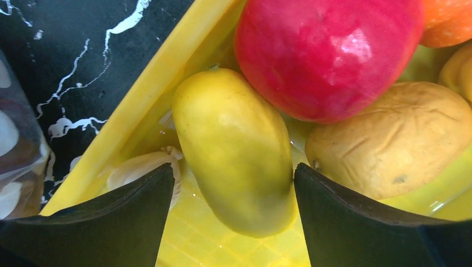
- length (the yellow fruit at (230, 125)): 10.8 cm
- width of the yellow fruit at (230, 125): 5.8 cm
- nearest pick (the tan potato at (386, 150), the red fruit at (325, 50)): the red fruit
